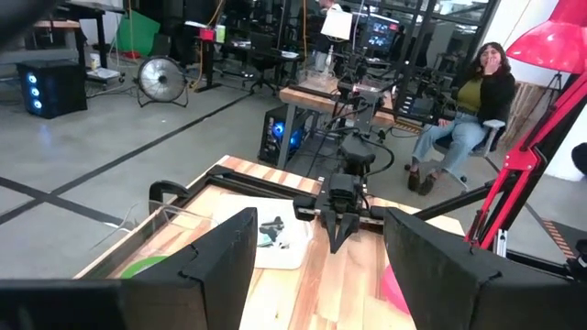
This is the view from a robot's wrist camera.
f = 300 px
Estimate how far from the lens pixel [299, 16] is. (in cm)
Roughly 400.8 centimeters from the viewpoint.
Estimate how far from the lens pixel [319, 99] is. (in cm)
Roughly 202.2 centimeters from the viewpoint.
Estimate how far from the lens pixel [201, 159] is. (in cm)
Roughly 270.4 centimeters from the viewpoint.
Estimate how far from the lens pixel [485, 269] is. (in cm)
Roughly 6.2 centimeters from the viewpoint.
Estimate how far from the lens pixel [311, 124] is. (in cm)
Roughly 313.7 centimeters from the viewpoint.
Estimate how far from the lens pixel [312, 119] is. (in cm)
Roughly 314.3 centimeters from the viewpoint.
